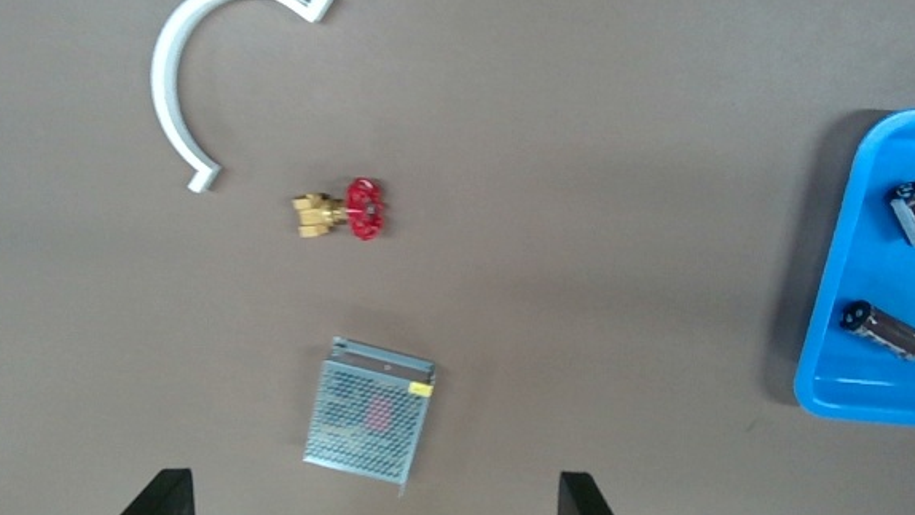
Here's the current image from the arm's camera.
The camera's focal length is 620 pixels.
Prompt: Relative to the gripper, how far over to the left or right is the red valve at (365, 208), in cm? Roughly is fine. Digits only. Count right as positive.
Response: -3

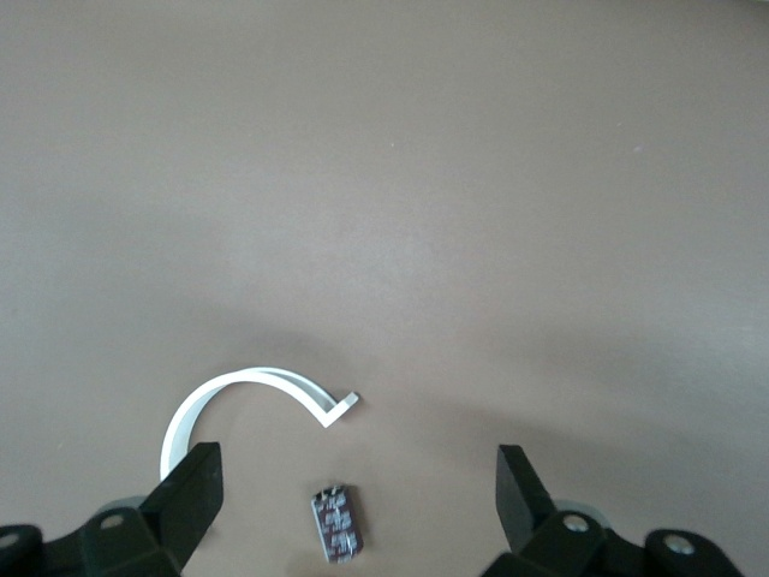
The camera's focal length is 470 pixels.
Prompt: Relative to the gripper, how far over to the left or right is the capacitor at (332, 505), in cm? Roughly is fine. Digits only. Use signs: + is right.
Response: -3

